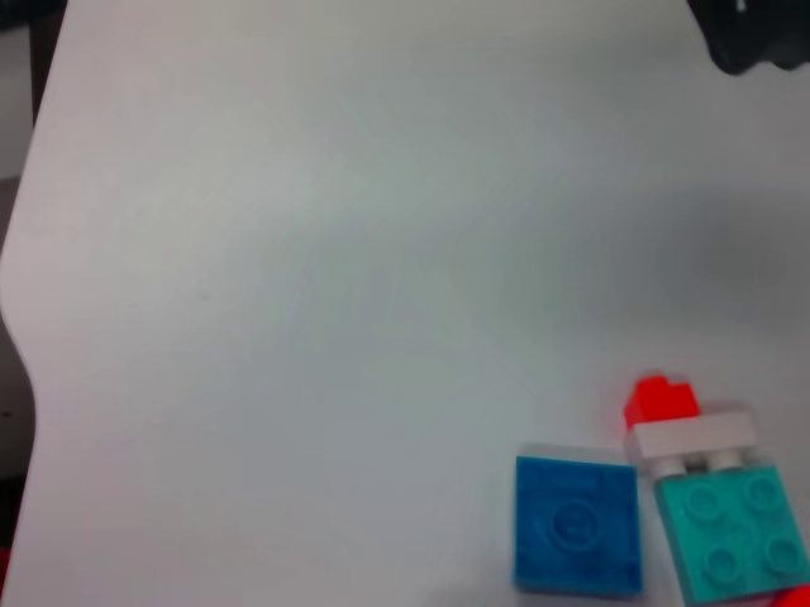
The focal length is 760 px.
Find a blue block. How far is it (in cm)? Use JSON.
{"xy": [577, 543], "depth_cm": 19.7}
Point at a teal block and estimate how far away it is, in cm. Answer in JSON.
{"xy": [735, 540], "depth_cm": 19.7}
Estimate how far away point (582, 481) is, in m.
0.204
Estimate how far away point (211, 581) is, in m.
0.205
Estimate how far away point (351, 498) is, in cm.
21.5
